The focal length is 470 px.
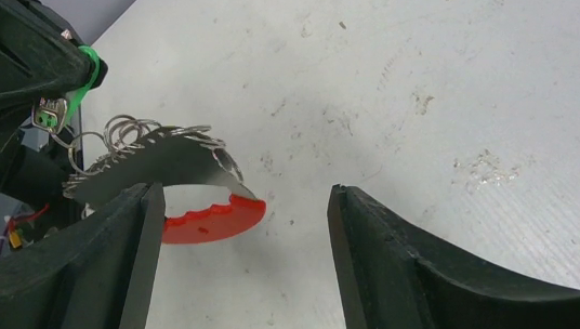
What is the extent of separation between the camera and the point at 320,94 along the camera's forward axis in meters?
0.398

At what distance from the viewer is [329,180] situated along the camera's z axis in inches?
13.89

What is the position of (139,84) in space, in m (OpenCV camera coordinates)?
(-0.194, -0.102, 0.585)

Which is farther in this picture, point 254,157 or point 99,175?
point 254,157

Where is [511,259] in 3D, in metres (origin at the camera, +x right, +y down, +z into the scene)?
(0.118, 0.050, 0.263)

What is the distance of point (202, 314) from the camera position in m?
0.363

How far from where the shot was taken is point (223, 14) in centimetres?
54.7

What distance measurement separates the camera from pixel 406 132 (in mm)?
334

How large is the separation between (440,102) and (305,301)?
0.535 ft

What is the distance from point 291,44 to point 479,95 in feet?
0.636

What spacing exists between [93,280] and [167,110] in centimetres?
45.5

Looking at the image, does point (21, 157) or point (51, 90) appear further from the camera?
point (21, 157)

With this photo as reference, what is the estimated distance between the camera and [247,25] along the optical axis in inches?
19.99

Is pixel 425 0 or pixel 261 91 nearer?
pixel 425 0

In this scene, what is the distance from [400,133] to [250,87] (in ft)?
0.575

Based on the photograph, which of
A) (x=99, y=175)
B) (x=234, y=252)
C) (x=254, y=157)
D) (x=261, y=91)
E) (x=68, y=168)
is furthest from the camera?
(x=68, y=168)

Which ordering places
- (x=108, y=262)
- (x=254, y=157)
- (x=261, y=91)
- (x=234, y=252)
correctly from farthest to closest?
(x=261, y=91) > (x=254, y=157) > (x=234, y=252) > (x=108, y=262)

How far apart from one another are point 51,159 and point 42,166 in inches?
2.26

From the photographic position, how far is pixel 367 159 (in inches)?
13.48

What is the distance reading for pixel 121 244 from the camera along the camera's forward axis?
10.3 cm

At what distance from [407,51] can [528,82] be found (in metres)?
0.095

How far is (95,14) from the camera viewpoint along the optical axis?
0.736 meters

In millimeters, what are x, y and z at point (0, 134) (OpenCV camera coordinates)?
(-176, -18, 271)
